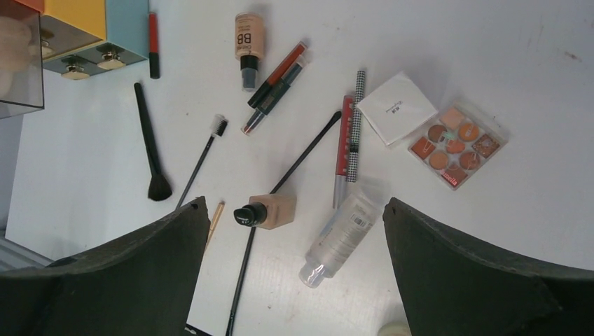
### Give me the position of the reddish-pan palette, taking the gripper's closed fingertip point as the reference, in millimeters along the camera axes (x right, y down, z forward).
(163, -42, 158)

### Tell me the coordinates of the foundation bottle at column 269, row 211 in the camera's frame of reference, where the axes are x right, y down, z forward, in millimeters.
(-31, 45, 314)

